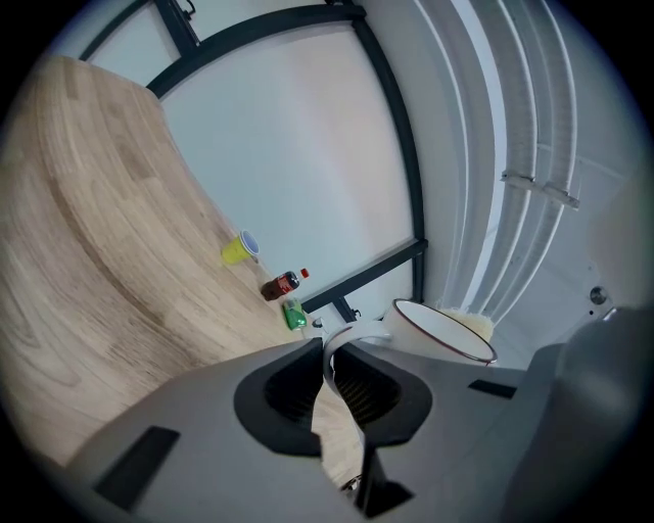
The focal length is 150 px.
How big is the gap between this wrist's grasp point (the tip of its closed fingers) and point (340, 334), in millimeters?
15

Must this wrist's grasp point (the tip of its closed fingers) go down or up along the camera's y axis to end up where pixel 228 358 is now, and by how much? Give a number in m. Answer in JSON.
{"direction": "down", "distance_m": 0.118}

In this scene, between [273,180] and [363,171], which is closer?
[273,180]

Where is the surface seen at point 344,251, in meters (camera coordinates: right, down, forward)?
(0.133, -0.086, 1.093)

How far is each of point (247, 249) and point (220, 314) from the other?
169mm

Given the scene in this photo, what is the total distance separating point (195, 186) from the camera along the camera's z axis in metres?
0.356

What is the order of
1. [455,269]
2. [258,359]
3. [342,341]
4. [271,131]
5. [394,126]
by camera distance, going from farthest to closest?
[455,269], [394,126], [271,131], [342,341], [258,359]

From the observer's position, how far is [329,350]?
0.312 ft

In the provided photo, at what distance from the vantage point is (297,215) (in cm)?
86.3

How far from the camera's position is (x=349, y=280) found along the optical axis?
120.9 cm

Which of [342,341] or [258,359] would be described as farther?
[342,341]

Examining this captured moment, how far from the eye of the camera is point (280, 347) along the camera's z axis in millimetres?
84

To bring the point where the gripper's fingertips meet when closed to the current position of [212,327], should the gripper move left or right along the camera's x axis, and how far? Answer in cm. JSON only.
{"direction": "left", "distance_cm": 21.5}

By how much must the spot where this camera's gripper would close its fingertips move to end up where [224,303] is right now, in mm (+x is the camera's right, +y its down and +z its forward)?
(-229, 34, 187)

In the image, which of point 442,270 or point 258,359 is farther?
point 442,270

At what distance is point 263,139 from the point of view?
605 mm

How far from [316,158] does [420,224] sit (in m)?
0.906

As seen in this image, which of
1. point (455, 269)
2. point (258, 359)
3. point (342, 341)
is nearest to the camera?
point (258, 359)

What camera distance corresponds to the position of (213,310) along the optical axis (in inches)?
10.15

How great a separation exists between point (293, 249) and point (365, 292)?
0.752 m

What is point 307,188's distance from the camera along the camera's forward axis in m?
0.797

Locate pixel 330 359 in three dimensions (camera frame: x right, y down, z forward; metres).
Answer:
(0.003, 0.065, 0.097)

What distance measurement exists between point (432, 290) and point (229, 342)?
1.690 metres

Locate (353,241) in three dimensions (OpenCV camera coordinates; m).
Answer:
(0.187, -0.156, 1.065)

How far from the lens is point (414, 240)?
1.199 meters

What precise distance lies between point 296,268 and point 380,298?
0.900 m

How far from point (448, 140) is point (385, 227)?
2.201 ft
